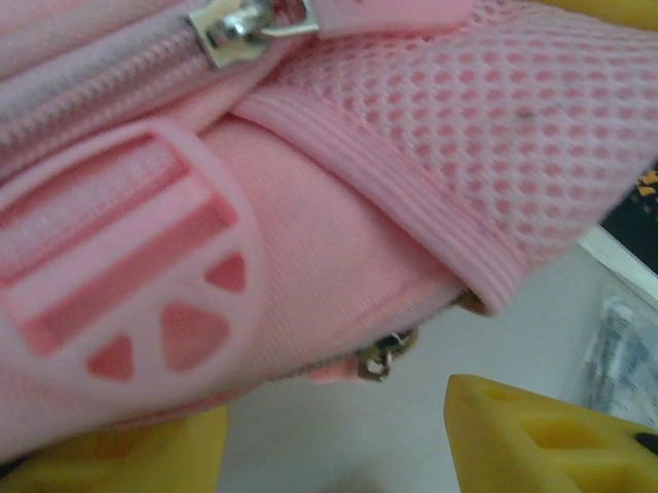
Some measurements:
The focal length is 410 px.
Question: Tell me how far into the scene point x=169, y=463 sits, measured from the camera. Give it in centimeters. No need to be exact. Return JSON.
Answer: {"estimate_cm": 6}

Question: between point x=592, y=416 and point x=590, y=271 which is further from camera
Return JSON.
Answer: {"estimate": "point x=590, y=271"}

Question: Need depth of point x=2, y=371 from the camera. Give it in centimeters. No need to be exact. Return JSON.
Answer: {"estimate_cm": 4}

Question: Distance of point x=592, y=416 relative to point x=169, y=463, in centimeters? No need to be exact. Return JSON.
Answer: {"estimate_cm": 7}

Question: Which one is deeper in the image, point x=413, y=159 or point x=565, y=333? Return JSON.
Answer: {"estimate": "point x=565, y=333"}

